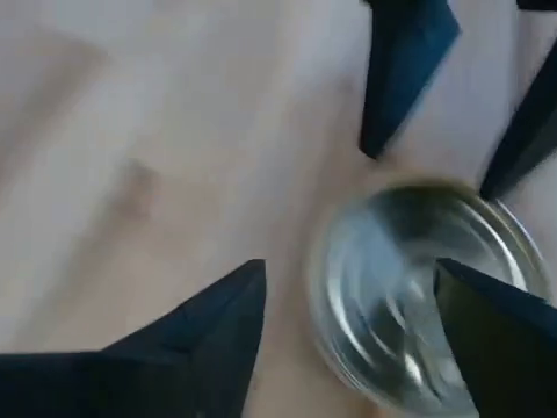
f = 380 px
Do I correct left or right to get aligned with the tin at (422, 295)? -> The answer is right.
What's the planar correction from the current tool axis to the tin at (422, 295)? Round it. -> It's 3 centimetres to the right and 3 centimetres down in the gripper's frame.
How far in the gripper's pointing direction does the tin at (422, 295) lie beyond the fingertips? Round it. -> About 3 centimetres along the axis.
